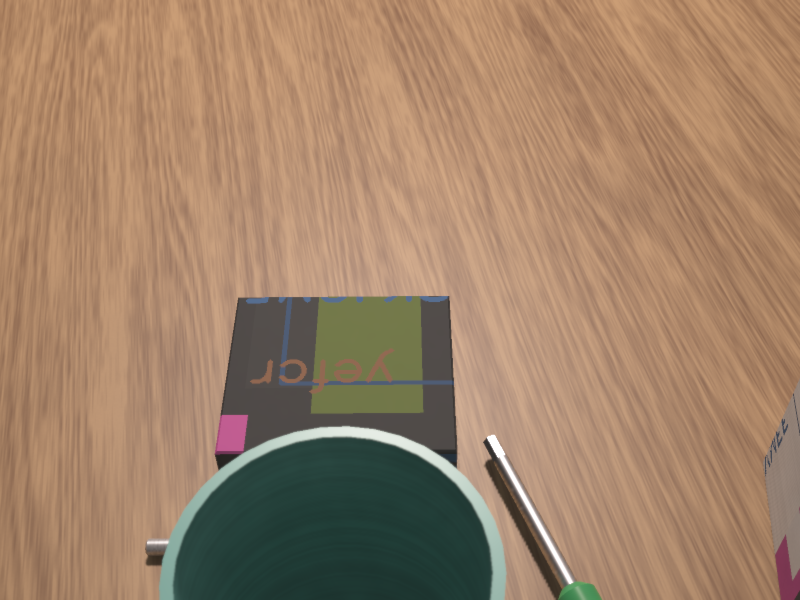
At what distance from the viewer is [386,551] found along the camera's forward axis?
28.9cm

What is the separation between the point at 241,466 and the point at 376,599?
0.090 meters

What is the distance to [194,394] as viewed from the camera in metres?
0.398

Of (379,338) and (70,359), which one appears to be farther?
(70,359)

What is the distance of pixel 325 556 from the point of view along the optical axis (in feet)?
0.960

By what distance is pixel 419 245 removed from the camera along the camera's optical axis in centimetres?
45.7

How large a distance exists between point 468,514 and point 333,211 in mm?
253

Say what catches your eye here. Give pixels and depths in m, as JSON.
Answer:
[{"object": "box", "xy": [339, 370], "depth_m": 0.371}]

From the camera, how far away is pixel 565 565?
334 mm

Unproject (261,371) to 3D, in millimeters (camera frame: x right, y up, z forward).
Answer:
(-51, -26, 371)

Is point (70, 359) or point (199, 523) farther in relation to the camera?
point (70, 359)

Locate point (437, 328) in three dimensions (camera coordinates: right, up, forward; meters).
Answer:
(0.014, -0.011, 0.385)

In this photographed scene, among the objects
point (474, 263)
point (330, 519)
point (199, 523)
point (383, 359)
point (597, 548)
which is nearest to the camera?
point (199, 523)

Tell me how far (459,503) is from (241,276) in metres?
0.224

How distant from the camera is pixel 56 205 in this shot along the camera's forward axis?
18.82 inches

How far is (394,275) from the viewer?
1.455ft

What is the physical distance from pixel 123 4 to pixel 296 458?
436 millimetres

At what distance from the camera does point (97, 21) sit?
0.592 m
